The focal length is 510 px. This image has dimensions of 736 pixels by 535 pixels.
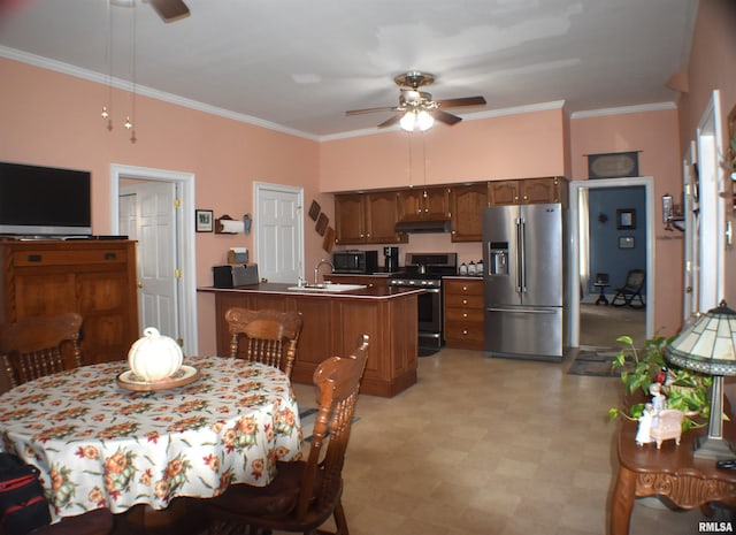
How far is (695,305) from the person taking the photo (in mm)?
4012

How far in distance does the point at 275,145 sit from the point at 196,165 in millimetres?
1289

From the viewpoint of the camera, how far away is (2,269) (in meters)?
3.42

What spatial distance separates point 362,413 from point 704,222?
2.80 meters

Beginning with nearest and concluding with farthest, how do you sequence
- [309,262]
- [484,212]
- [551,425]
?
[551,425] → [484,212] → [309,262]

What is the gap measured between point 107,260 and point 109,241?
0.15m

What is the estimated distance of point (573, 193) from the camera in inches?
242

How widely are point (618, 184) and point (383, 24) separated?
3766mm

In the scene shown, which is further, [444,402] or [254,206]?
[254,206]

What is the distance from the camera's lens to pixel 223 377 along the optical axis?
7.00 ft

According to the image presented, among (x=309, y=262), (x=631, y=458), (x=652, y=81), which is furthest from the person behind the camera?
(x=309, y=262)

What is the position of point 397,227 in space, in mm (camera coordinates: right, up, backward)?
(394, 541, -6848)

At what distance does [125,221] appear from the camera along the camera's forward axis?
19.3ft

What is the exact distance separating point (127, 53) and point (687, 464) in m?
4.38

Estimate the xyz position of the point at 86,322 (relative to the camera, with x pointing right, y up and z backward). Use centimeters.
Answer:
(-211, -42, -383)

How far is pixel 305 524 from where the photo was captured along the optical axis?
1700mm

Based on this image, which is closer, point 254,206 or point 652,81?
point 652,81

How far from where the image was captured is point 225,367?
7.59ft

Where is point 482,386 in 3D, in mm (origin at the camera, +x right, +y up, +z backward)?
(1062, -1100, -4730)

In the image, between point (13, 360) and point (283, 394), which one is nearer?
point (283, 394)

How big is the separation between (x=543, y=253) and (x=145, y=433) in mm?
4772

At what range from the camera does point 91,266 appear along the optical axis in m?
3.84

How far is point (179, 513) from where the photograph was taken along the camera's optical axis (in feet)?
7.11
